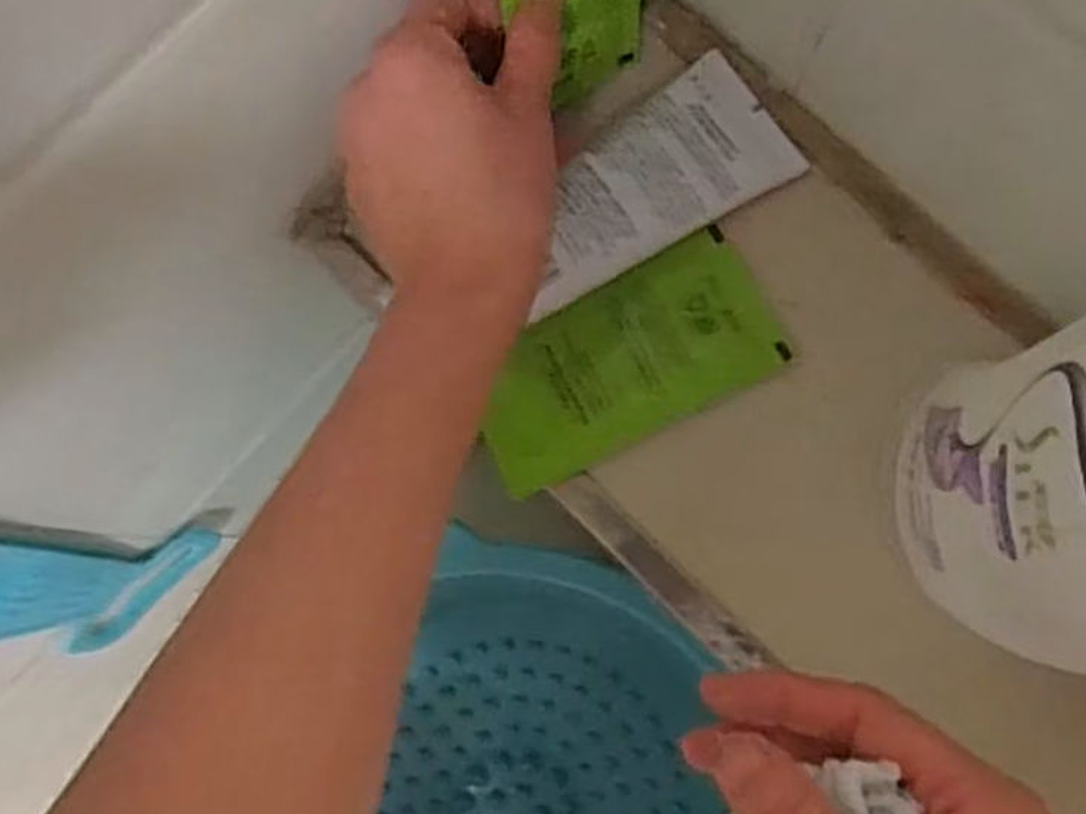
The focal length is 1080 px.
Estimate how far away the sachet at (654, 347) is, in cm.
41.1
